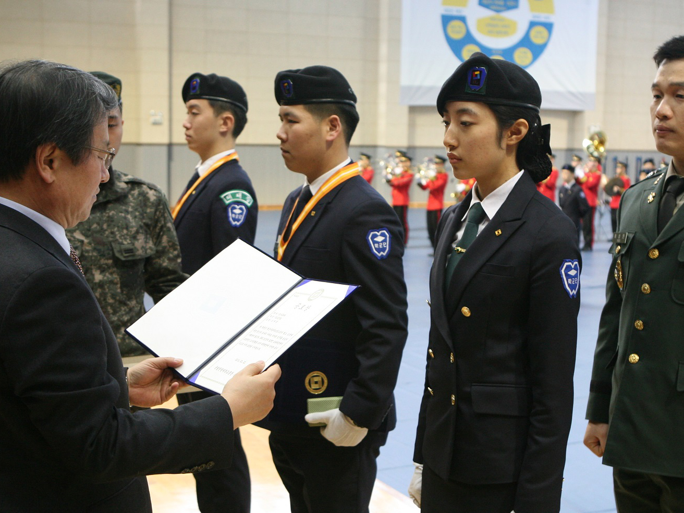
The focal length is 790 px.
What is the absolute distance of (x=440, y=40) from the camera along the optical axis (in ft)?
60.4

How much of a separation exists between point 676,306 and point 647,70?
21345mm

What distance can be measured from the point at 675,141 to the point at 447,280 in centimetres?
65

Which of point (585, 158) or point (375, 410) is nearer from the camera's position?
point (375, 410)

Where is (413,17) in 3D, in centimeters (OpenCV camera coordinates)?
(167, -554, 1831)

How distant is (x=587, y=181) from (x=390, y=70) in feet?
21.3

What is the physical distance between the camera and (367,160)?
1587 cm

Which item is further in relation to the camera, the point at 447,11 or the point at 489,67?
the point at 447,11

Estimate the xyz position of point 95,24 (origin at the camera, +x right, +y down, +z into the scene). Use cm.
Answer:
(-499, -470, 1627)

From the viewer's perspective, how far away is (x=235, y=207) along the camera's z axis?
3099 millimetres

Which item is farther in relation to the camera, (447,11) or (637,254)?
(447,11)

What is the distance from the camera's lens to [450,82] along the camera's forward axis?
1982mm

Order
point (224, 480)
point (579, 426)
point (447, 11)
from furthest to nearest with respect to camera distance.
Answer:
point (447, 11) → point (579, 426) → point (224, 480)

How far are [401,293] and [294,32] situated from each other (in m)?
16.7

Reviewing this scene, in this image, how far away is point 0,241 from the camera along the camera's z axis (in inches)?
46.8

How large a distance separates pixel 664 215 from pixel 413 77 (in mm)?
17154

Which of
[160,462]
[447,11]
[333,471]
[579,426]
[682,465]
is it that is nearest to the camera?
[160,462]

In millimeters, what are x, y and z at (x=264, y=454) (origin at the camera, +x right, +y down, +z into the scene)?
(-372, 949, 3817)

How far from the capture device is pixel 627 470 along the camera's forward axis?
1.99m

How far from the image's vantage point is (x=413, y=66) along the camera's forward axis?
18.5 meters

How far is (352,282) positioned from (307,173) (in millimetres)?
476

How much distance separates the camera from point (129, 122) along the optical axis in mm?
16862

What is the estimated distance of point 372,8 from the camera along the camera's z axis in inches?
735
